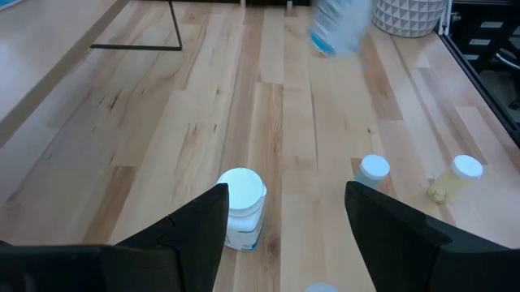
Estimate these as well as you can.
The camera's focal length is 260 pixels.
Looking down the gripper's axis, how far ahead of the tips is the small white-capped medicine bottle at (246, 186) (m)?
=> 0.094 m
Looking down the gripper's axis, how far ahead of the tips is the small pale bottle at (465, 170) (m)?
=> 0.136 m
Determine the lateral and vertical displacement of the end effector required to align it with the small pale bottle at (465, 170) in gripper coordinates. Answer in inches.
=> Right by 7.4 in / down by 2.0 in
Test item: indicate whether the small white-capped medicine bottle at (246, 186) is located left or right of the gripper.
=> Left
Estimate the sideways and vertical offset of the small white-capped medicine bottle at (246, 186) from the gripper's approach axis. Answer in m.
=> Left by 0.023 m / down by 0.046 m
